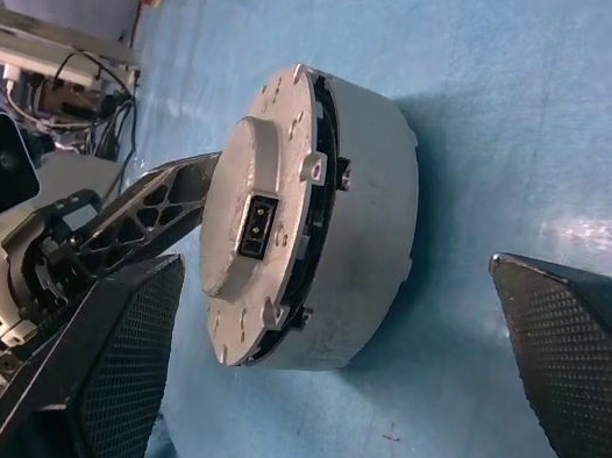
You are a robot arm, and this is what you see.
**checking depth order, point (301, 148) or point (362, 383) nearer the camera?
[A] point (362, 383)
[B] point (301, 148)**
[B]

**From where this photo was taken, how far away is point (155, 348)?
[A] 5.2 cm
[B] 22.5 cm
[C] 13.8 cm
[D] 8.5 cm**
[D]

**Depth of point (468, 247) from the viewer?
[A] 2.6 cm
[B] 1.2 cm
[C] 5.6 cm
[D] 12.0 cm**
[D]

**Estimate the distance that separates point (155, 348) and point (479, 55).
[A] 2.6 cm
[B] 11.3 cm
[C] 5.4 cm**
[B]

